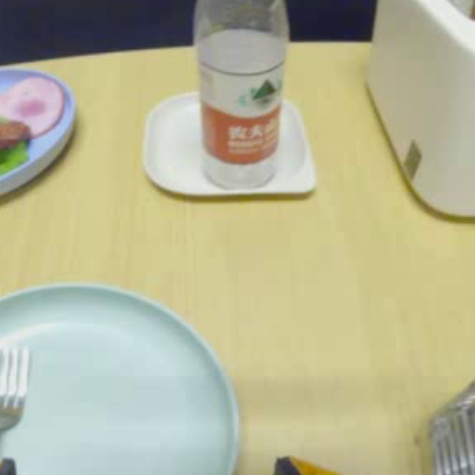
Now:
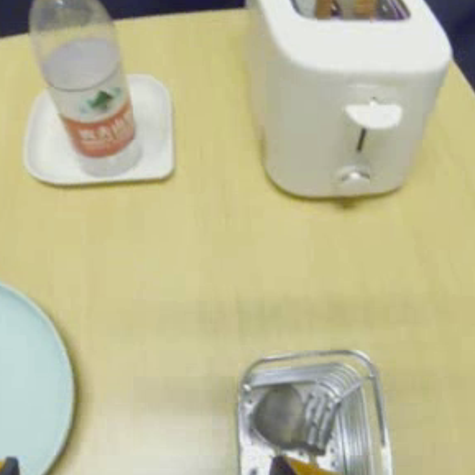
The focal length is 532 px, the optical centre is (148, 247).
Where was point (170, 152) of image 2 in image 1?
[311, 166]
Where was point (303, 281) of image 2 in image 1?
[463, 303]
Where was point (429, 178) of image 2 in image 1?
out of view
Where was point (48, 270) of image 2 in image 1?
[181, 287]
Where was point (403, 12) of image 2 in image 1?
out of view
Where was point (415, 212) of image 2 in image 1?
out of view
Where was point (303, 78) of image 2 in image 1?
out of view
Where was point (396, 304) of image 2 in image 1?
out of view
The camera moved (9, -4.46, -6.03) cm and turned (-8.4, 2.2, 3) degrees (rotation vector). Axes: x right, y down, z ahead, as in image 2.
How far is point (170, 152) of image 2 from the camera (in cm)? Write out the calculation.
In image 1: (311, 166)
Lens distortion: too large to triangulate
Estimated depth: about 46.4 cm
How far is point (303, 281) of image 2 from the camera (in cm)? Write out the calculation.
In image 1: (463, 303)
Lens distortion: too large to triangulate
Estimated depth: about 39.2 cm
